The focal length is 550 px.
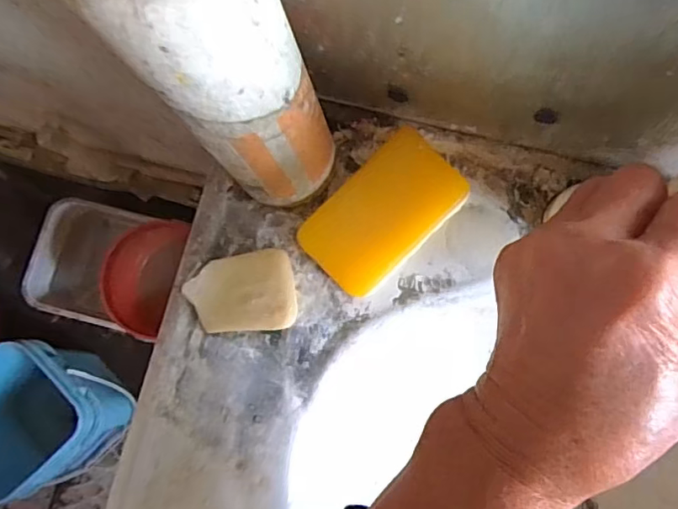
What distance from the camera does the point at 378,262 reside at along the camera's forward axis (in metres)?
0.35

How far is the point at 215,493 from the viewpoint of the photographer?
34.7cm

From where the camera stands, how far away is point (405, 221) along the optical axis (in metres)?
0.35

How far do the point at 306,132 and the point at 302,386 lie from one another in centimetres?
15.7

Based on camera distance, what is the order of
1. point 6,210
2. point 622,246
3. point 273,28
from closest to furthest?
point 622,246 < point 273,28 < point 6,210

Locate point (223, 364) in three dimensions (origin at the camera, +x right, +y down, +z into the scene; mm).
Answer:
(-68, 68, 357)

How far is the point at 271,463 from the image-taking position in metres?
0.35

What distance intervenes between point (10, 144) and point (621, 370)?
84.2 cm

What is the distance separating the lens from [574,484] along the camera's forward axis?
18.3cm

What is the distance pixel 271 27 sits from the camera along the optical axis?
8.60 inches

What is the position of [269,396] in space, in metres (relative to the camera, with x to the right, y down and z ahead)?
(-0.040, 0.089, 0.354)

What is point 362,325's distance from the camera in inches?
13.82

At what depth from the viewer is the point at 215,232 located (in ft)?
1.22

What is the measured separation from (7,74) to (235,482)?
0.45 m

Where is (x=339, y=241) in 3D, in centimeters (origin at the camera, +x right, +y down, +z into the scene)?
(0.3, -0.8, 34.6)

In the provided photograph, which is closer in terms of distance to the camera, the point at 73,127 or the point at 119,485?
the point at 119,485

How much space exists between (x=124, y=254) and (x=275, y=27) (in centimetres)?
79.2

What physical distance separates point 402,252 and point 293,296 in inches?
2.88

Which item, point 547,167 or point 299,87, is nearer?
point 299,87

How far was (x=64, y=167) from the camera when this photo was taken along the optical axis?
0.79 m

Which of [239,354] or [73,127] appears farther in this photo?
[73,127]

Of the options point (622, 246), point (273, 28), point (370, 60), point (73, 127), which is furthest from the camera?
point (73, 127)

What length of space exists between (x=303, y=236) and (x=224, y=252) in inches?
2.14
